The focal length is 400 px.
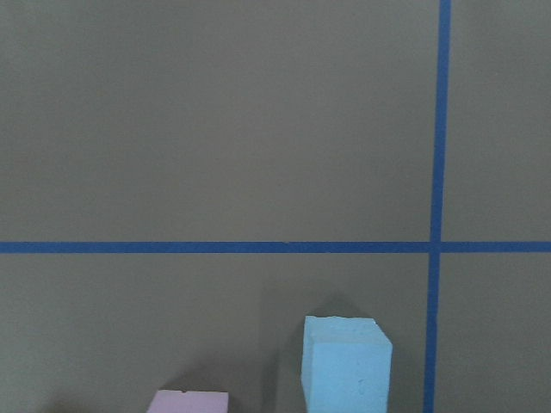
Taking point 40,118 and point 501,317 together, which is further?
point 501,317

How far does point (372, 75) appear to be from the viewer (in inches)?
13.61

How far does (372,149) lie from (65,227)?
10.87 inches

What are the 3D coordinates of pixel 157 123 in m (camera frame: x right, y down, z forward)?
(-0.101, -0.073, 0.343)

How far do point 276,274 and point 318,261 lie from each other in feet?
0.126

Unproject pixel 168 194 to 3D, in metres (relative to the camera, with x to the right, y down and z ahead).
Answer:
(-0.093, -0.012, 0.347)

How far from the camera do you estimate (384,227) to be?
1.165 ft

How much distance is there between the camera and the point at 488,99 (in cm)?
35.0

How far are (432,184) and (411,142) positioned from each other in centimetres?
4.2

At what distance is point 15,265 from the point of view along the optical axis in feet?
1.140

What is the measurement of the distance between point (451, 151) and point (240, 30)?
8.32 inches

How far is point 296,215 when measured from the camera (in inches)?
13.87

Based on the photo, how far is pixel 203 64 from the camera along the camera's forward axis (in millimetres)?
340

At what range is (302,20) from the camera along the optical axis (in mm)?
341

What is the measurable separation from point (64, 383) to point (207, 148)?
0.805 feet

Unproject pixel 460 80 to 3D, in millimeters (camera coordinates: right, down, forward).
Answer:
(161, -112, 348)

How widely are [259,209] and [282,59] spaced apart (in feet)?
0.427

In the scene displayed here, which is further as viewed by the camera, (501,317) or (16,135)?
(501,317)

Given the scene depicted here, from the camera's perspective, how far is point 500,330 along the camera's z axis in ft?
1.195

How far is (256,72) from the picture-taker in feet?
1.123
